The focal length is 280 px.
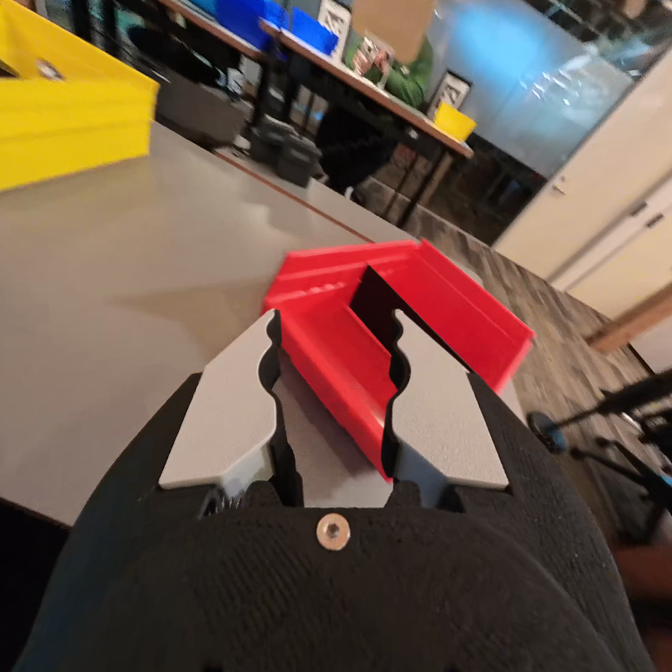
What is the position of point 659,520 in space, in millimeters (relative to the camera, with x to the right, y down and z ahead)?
(1535, 877, 1339)

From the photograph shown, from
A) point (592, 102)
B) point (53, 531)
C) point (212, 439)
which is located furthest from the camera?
point (592, 102)

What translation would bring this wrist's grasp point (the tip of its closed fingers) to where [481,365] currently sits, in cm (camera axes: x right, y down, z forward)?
(21.6, 5.7, 26.4)

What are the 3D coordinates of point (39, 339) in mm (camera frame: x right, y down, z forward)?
(-237, 3, 226)

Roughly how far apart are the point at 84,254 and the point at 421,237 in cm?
312.3

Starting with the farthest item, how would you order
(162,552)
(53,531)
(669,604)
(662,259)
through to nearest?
(662,259) → (669,604) → (53,531) → (162,552)

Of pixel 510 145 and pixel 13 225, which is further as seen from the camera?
pixel 510 145

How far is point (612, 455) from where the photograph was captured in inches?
70.07

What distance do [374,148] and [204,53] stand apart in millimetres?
1080

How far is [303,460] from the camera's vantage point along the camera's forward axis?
251 mm

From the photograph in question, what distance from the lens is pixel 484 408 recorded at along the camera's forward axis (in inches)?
3.12

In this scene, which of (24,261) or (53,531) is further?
(24,261)

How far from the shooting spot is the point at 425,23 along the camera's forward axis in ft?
4.03

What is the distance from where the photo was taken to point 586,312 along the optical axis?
3780 millimetres

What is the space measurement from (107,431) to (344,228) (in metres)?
0.54

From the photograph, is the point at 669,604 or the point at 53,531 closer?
the point at 53,531

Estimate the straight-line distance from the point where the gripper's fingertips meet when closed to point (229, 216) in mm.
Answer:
386

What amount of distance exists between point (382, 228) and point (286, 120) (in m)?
1.76

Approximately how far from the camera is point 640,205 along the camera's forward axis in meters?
3.13

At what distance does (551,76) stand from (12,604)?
438.7cm

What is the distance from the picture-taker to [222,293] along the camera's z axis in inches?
13.36

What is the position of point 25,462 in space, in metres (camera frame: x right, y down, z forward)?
(-0.195, 0.080, 0.177)

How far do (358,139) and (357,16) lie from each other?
48.9 cm

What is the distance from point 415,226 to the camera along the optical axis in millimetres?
3169

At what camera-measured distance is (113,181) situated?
387 millimetres

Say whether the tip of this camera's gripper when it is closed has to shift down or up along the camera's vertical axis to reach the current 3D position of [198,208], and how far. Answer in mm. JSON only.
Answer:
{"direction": "up", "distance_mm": 182}

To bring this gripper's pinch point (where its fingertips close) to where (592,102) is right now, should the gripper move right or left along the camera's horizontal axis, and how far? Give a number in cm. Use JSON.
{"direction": "right", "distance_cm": 255.6}
